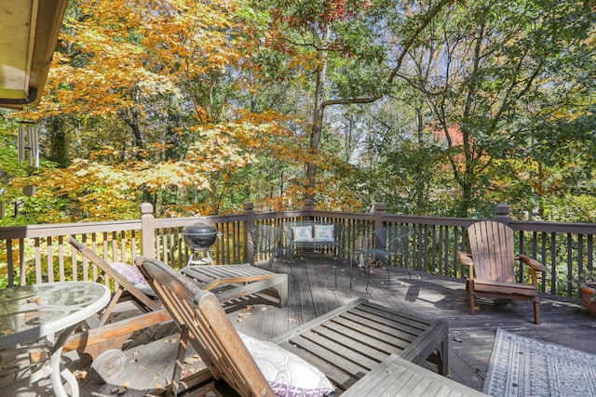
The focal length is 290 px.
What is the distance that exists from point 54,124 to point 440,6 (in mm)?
10437

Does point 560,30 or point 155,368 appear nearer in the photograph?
point 155,368

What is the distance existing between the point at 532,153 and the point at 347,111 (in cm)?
810

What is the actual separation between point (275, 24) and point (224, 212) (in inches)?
259

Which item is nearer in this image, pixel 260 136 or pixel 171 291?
pixel 171 291

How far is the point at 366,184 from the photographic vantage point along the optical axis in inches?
312

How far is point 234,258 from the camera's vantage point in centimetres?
489

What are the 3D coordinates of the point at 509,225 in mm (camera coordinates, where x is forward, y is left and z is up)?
(3848, -2843, -362)

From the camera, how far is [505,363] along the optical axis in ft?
7.27

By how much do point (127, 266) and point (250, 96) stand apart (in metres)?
8.04

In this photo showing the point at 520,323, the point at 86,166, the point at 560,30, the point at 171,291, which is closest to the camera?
the point at 171,291

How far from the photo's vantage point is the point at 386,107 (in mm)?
11633

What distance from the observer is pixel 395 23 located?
732 cm

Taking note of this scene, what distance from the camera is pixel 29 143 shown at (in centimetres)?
270

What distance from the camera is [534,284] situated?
3043mm

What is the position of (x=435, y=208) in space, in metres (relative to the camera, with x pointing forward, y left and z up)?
(7.32, -3.50, -0.26)

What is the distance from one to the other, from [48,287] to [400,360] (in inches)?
83.9

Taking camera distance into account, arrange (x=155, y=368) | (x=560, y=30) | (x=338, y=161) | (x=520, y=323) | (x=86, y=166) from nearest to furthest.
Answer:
(x=155, y=368), (x=520, y=323), (x=560, y=30), (x=86, y=166), (x=338, y=161)

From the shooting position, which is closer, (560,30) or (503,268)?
(503,268)

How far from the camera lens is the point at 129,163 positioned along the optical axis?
658cm

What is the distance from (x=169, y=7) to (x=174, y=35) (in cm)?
67

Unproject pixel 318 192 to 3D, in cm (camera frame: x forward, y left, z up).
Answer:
(881, -62, 17)

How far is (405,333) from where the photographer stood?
5.91 ft
